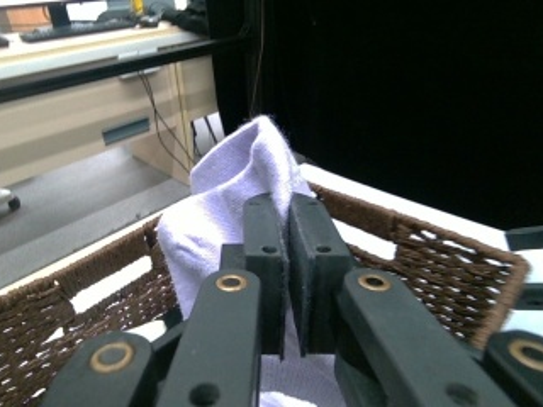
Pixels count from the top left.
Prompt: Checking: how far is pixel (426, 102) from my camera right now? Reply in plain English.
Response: In camera coordinates, pixel (426, 102) has a depth of 122 centimetres.

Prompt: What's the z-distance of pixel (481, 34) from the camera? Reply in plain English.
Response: The distance between the camera and pixel (481, 34) comes out to 104 centimetres.

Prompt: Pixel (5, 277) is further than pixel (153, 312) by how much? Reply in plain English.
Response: Subtracting the depth of pixel (153, 312) from that of pixel (5, 277) gives 99 centimetres.

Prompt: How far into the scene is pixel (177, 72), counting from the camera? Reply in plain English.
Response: From the lens, pixel (177, 72) is about 160 centimetres away.

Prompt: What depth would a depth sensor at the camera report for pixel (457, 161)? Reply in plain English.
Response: From the lens, pixel (457, 161) is about 123 centimetres away.

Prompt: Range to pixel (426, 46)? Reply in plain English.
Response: Pixel (426, 46) sits 115 centimetres from the camera.

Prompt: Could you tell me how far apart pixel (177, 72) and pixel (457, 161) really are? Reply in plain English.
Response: The straight-line distance between pixel (177, 72) and pixel (457, 161) is 117 centimetres.

